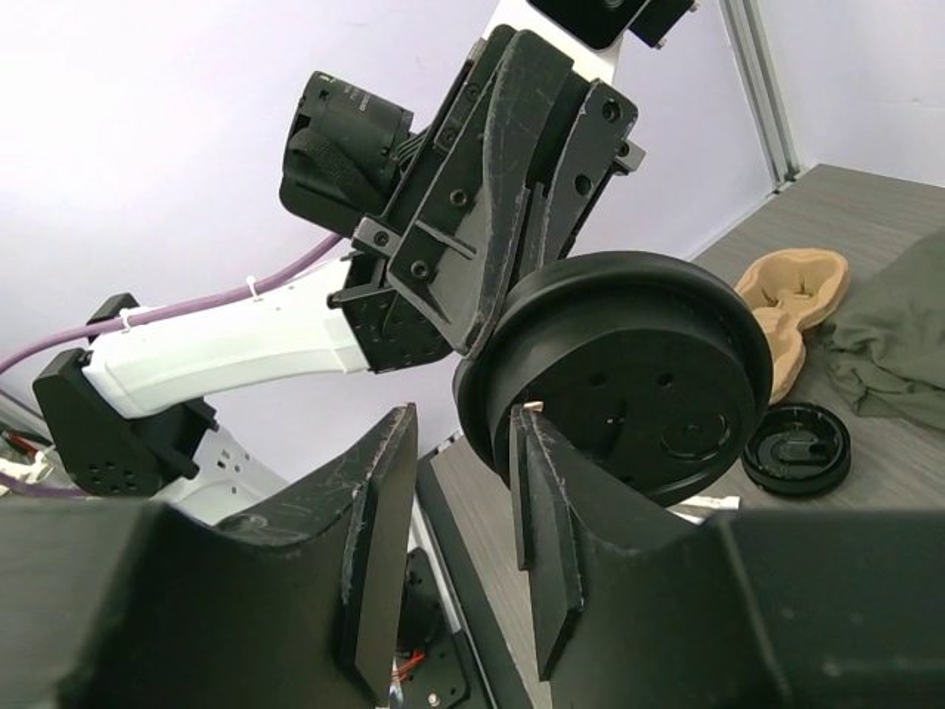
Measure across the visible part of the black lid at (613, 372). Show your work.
Physical size ≈ 7.9 cm
Endpoints: (487, 352), (768, 397)
Apparent size = √((768 - 487)² + (397 - 352)²) = 285 px
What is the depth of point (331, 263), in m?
0.350
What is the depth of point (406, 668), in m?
0.599
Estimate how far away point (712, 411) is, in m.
0.152
